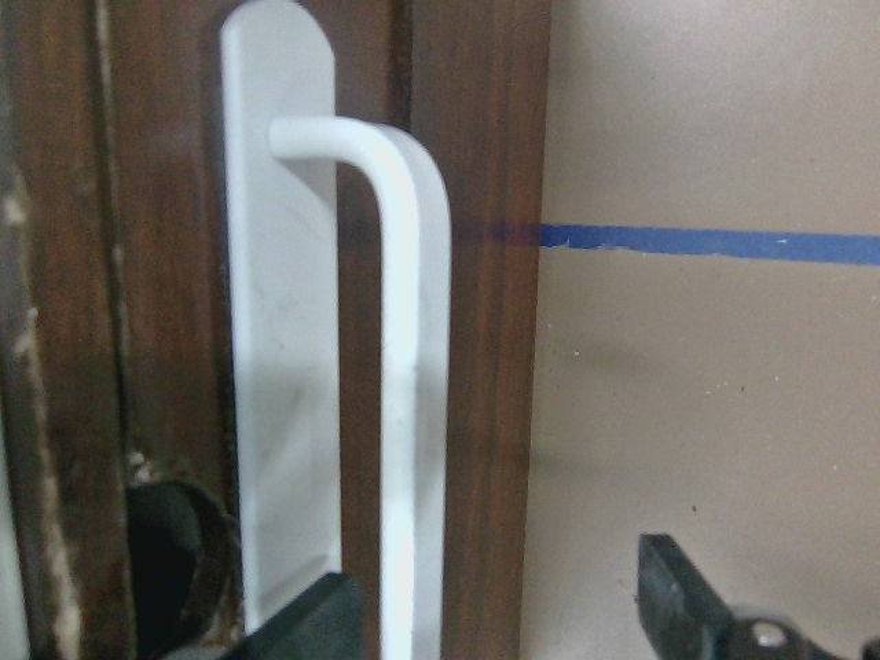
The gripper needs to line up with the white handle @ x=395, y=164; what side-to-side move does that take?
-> left by 0.020 meters
